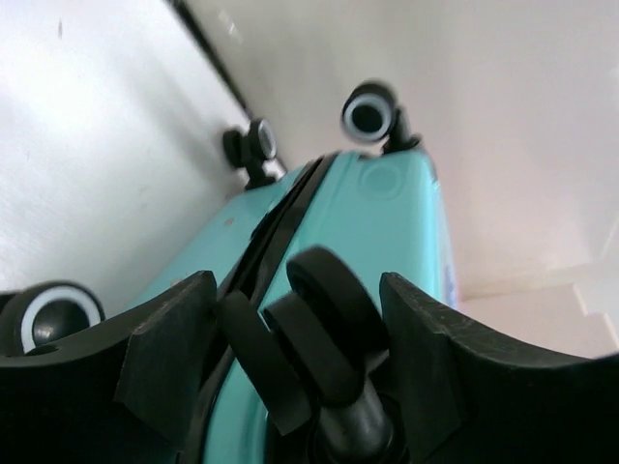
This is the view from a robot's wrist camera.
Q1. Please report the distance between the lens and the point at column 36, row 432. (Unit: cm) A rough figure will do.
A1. Depth: 6 cm.

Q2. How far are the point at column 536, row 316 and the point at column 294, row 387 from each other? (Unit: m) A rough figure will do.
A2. Roughly 0.94 m in a straight line.

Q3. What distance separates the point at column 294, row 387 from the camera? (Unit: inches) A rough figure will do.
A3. The camera is 5 in from the point at column 294, row 387.

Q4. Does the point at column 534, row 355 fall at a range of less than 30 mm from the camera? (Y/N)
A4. N

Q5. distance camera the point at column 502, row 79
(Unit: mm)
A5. 482 mm from the camera.

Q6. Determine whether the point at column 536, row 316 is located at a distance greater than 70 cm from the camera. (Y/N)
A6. Y

